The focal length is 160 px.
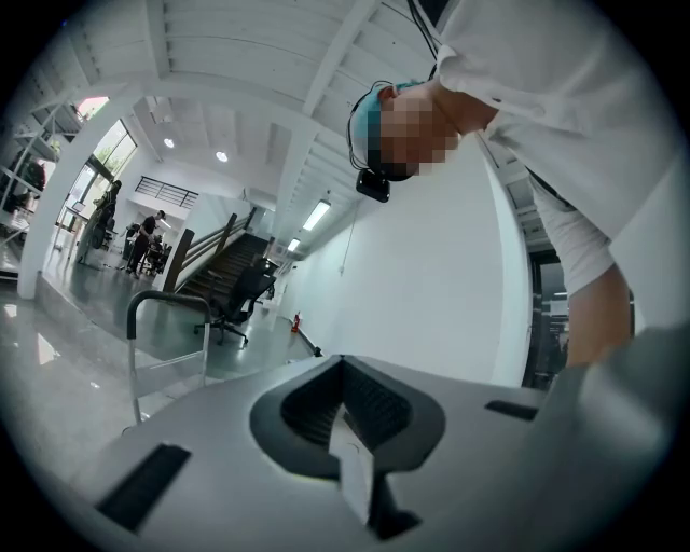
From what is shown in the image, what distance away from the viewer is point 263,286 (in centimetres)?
173.4

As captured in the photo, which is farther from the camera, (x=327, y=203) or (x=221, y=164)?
(x=221, y=164)

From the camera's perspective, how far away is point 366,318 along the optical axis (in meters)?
1.51

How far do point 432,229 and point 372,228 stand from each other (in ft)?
2.98

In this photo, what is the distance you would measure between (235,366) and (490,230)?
209.1 cm

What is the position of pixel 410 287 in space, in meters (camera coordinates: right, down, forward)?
(0.485, 0.080, 1.170)

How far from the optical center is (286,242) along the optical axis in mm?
4920

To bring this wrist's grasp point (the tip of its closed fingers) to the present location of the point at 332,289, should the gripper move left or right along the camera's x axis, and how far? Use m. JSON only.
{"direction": "left", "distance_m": 0.197}

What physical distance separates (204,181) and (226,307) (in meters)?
4.92

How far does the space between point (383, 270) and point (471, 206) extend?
2.951 feet

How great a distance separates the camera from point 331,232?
3.35 metres

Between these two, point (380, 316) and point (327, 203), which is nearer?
point (380, 316)

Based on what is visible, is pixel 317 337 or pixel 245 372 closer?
pixel 245 372

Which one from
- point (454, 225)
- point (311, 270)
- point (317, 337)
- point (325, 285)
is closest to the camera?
point (454, 225)

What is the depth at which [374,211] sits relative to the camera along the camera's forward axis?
202.7 cm

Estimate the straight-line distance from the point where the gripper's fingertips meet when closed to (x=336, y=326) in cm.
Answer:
190.7

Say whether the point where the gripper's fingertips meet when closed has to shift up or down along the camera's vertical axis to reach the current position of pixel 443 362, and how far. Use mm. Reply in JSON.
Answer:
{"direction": "down", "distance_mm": 429}

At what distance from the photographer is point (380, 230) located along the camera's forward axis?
178.5 centimetres

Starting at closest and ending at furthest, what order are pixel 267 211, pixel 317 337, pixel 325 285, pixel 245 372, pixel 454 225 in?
pixel 454 225 → pixel 245 372 → pixel 317 337 → pixel 325 285 → pixel 267 211

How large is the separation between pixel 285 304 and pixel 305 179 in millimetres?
3864

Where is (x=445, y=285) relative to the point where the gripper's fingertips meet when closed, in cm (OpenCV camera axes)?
(61.4, 0.0, 80.7)

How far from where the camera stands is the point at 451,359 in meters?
0.74

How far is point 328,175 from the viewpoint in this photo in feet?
7.16

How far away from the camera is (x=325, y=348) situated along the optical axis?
79.10 inches

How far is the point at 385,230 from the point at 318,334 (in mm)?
1715

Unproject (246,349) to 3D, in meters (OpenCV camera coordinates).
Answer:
(-1.111, 0.823, 1.573)

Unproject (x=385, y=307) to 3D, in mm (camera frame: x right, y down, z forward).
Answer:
(335, 262, 1330)
